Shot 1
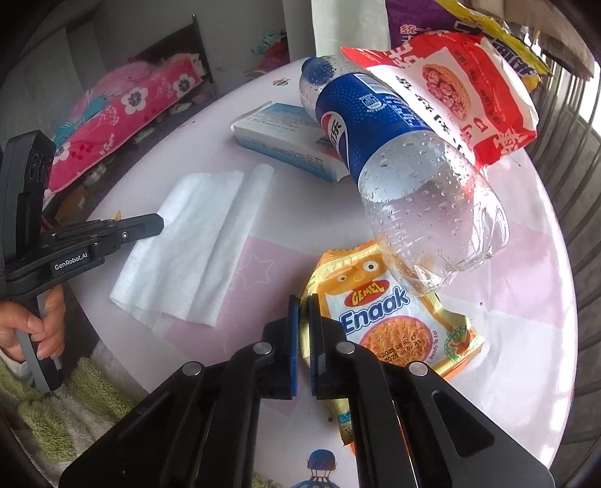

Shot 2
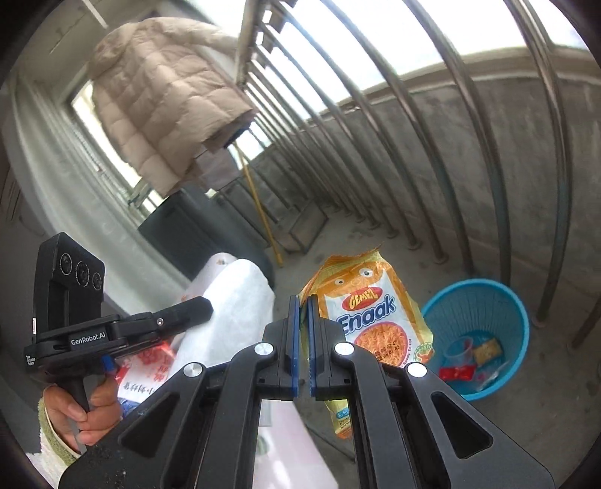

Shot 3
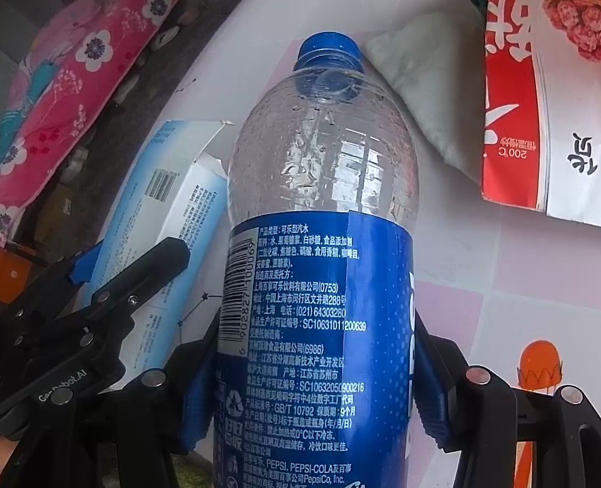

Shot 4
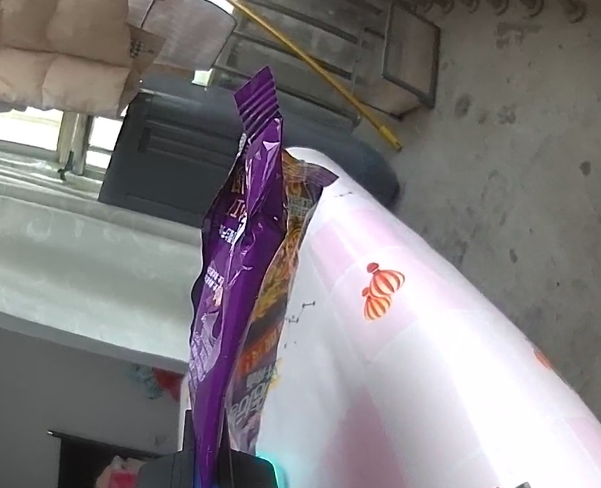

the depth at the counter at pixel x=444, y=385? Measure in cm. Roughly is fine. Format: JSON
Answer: {"result_cm": 21}
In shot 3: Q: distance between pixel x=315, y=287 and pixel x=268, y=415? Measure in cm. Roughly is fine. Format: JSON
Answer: {"result_cm": 4}
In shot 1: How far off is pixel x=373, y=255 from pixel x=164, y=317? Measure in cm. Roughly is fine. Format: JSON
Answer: {"result_cm": 18}
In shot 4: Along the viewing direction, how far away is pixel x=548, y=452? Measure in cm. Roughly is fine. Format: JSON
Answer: {"result_cm": 15}
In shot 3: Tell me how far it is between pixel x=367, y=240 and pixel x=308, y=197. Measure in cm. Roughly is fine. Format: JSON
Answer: {"result_cm": 2}
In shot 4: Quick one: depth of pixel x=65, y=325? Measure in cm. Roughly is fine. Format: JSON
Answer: {"result_cm": 93}
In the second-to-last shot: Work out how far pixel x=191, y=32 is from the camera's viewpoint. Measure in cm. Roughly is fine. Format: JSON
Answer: {"result_cm": 172}
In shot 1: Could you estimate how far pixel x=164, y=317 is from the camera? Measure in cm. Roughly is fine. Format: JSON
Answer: {"result_cm": 17}
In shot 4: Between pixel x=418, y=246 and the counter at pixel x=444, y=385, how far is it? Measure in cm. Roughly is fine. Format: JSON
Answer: {"result_cm": 15}
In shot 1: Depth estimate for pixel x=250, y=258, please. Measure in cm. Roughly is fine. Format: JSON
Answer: {"result_cm": 20}
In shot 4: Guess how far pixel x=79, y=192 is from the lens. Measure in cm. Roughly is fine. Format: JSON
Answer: {"result_cm": 108}
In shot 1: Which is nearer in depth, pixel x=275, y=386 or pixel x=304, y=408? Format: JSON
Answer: {"result": "pixel x=275, y=386"}
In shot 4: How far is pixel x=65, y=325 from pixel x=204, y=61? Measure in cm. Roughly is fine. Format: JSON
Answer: {"result_cm": 93}
